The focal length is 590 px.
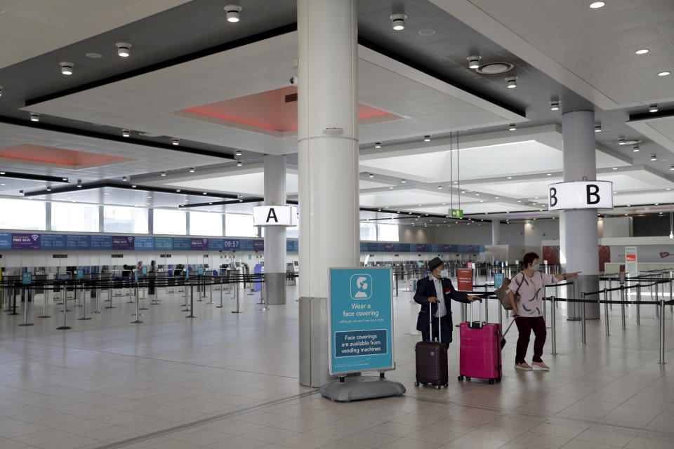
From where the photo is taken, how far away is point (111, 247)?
31.7m

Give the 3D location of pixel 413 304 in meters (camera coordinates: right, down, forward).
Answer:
(1.61, 1.68, 12.49)

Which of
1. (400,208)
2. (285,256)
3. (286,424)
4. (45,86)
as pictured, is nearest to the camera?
(286,424)

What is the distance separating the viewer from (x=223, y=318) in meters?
16.1

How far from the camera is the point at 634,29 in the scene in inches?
356

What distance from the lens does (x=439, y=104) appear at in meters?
13.3

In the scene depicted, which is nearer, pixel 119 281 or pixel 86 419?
pixel 86 419

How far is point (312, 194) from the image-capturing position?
7.43m

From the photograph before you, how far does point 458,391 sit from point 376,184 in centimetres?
2130

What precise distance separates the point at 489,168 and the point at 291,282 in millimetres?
15336

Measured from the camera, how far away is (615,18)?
8602 mm

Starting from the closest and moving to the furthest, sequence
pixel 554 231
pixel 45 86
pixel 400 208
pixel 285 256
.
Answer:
pixel 45 86
pixel 285 256
pixel 400 208
pixel 554 231

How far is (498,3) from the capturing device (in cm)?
810

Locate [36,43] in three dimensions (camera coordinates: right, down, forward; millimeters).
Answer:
(-4665, -2814, 9188)

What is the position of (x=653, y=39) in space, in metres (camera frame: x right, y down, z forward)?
(5.05, -2.96, 9.47)

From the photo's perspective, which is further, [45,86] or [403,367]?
[45,86]

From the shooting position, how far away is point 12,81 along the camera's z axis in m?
11.9

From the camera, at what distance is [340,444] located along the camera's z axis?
5.06 m

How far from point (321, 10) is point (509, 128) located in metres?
10.9

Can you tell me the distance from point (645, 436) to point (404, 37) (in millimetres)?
7176

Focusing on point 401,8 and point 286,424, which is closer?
point 286,424

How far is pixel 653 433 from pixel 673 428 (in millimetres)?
319

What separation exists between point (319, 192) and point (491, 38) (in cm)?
428
